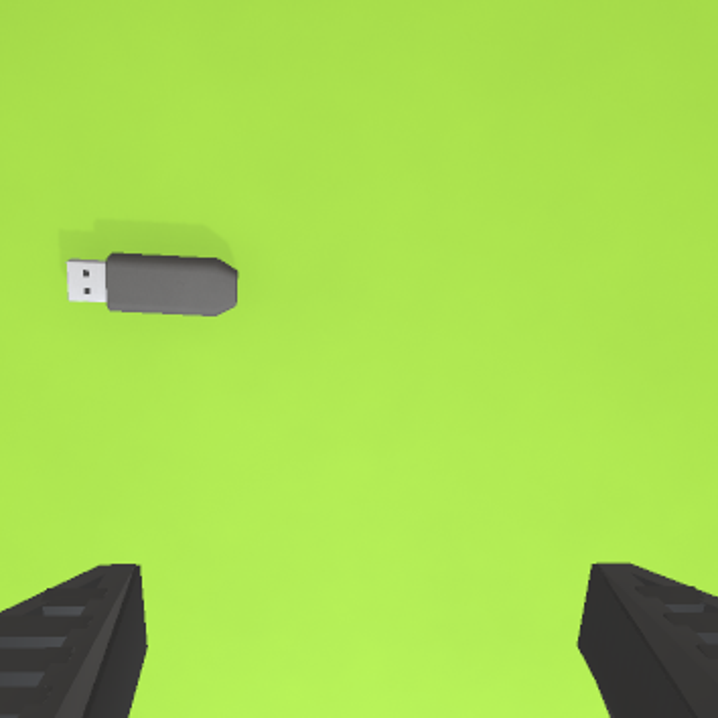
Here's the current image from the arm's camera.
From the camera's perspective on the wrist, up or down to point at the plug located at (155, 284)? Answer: Up
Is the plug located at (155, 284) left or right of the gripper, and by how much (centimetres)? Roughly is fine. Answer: 5 cm to the left
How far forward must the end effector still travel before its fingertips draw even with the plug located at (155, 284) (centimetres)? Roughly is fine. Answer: 12 cm
